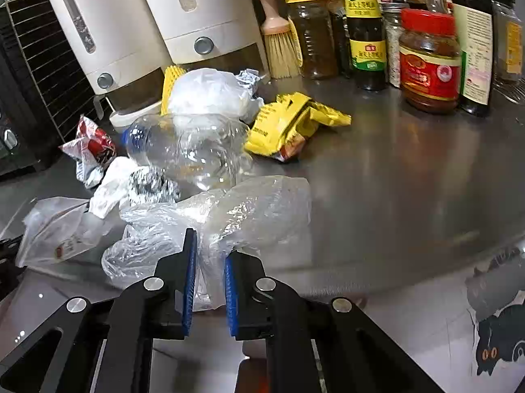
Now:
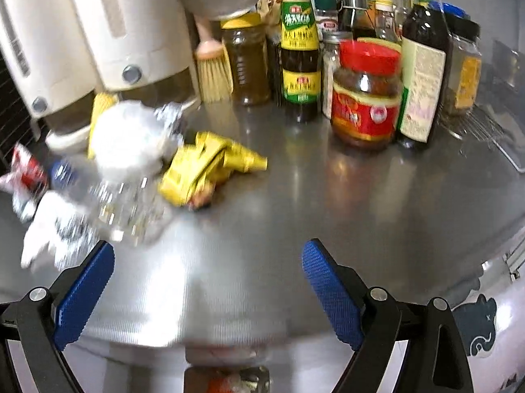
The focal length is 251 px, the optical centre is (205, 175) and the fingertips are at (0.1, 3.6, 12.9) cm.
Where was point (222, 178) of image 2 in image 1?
[308, 133]
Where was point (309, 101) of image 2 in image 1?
[377, 68]
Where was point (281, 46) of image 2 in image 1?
[347, 16]
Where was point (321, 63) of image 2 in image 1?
[385, 32]
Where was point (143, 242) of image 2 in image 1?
[233, 190]
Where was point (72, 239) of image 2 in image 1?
[151, 192]
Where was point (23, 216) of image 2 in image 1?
[88, 182]
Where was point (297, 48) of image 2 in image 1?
[362, 16]
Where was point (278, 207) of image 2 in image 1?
[365, 161]
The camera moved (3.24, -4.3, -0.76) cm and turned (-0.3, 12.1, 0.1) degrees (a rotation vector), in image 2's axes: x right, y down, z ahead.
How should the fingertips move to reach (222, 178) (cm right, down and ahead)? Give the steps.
Match in image 1: (308, 133)
Lens distortion: small
With the camera's turn undone = (308, 133) rotated by (0.3, -12.1, -0.1) degrees = (250, 134)
Parallax in y = 134 - 178 = -44 px
Pixels from centre = 134 - 175 = -41 px
Depth = (focal length * move down - pixels from centre * move ahead) / parallax = (251 * (-4.3) - (-41) * (-0.76)) / (-44) = (-1079.3 - 31.16) / (-44) = -1110.46 / (-44) = 25.2 cm
Right of the camera = (x - centre x) * depth / focal length = (222 - 205) * 25.2 / 251 = 1.7 cm
Down from the camera = (y - centre y) * depth / focal length = (178 - 175) * 25.2 / 251 = 0.3 cm
From the fingertips = (right, down, depth) - fingertips = (1.7, 0.3, 25.2) - (0.1, 3.6, 12.9) = (1.6, -3.3, 12.3) cm
If I closed now, would that point be between the fingertips? no
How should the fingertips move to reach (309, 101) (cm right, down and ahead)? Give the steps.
Match in image 1: (377, 68)
Lens distortion: too large to triangulate
Depth by eye ~ 29.1 cm
Right of the camera ~ 13.2 cm
Down from the camera ~ -9.6 cm
From the fingertips = (right, down, depth) - fingertips = (13.2, -9.6, 29.1) - (0.1, 3.6, 12.9) = (13.1, -13.2, 16.2) cm
If I closed now, would that point be between the fingertips? no
